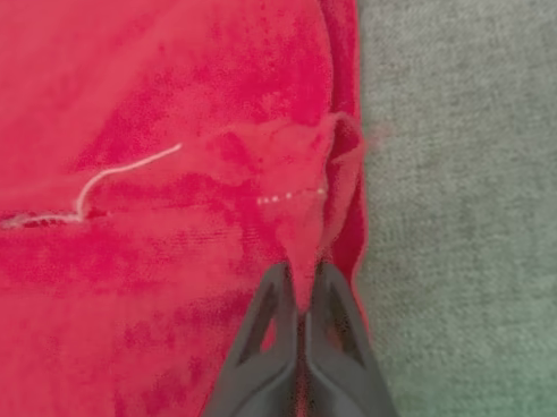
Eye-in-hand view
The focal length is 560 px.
Give me the depth of the point at (x=378, y=309).
A: 360 mm
B: 106 mm
C: 196 mm
Answer:
B
what depth is the point at (x=160, y=286) at
A: 47 mm
B: 114 mm
C: 179 mm
D: 73 mm
Answer:
B
The point at (x=250, y=103) vs the point at (x=487, y=407), which is nearer the lens?
A: the point at (x=487, y=407)
B: the point at (x=250, y=103)
Answer:
A
